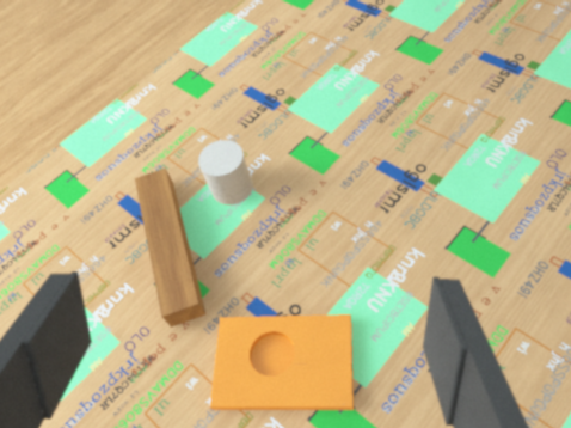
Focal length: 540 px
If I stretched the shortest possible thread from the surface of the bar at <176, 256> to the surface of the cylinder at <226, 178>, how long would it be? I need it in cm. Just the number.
3
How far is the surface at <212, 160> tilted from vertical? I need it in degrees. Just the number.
90
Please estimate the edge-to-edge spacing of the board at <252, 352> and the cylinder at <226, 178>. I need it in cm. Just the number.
10
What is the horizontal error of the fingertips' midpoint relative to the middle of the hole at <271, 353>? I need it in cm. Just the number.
8
